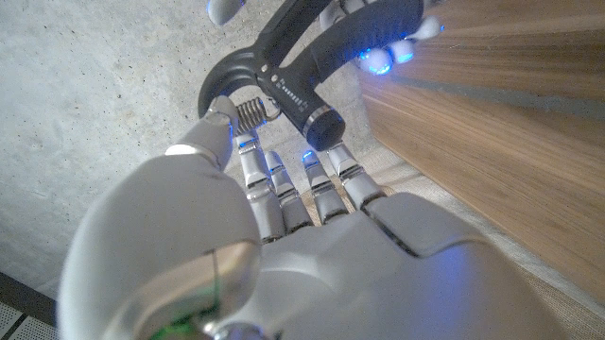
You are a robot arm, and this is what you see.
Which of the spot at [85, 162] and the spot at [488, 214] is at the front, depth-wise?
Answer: That would be the spot at [488, 214].
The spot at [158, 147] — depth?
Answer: The spot at [158, 147] sits about 0.735 meters away.
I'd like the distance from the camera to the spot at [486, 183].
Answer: Looks like 0.395 meters.
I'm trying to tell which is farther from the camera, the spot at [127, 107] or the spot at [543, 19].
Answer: The spot at [127, 107], I'd say.
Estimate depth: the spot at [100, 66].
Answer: About 0.615 meters from the camera.
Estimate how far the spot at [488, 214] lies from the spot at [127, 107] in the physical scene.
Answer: Close to 0.987 meters.
